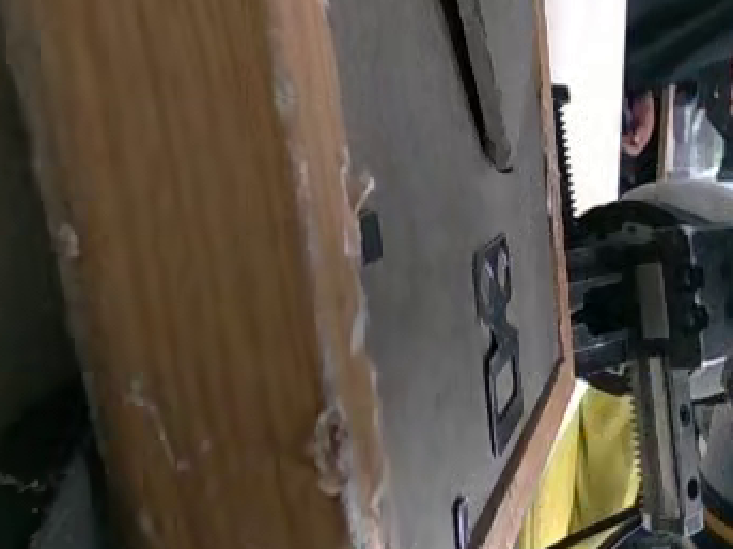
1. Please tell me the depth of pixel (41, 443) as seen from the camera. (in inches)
Roughly 2.9 in
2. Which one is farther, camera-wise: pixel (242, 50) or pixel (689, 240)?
Pixel (689, 240)
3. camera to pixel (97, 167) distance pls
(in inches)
Roughly 2.7 in
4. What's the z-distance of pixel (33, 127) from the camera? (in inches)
Roughly 2.7 in
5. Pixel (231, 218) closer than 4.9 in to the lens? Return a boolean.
True
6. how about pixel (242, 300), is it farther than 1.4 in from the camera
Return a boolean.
True
